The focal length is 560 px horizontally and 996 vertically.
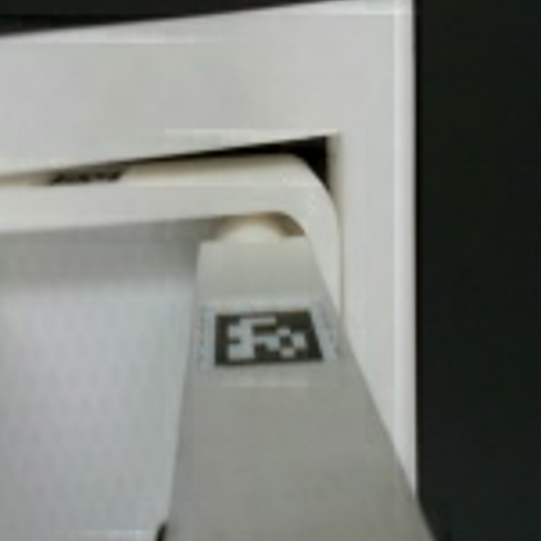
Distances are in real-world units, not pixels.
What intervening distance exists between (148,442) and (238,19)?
8.8 cm

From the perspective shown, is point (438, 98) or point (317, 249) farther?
point (438, 98)

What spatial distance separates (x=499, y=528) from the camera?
210 mm

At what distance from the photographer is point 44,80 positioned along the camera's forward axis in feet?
0.51

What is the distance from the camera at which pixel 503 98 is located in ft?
0.63

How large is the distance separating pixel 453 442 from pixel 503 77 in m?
0.07

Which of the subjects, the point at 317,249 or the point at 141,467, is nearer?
the point at 317,249

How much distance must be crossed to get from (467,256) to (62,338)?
0.14 metres

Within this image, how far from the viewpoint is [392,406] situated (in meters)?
0.17

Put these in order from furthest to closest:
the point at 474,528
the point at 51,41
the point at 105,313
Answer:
the point at 474,528 > the point at 105,313 > the point at 51,41

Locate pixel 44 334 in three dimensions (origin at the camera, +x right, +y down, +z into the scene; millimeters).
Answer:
(-76, 12, 188)

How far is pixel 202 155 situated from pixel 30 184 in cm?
4.9

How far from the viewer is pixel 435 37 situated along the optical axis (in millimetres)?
188

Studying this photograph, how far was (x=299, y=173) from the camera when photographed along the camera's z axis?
165 mm

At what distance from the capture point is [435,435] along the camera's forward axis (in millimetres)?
204

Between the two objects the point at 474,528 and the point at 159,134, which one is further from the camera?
the point at 474,528

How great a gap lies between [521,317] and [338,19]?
0.09 m

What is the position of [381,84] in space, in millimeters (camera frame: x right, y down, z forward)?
(31, -30, 162)

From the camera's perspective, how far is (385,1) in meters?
0.16

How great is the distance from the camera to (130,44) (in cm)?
15.6

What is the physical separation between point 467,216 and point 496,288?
18 millimetres

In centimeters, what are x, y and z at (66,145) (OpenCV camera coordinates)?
(-5.7, -2.0, 15.8)

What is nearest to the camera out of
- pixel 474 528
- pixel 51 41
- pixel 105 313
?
pixel 51 41
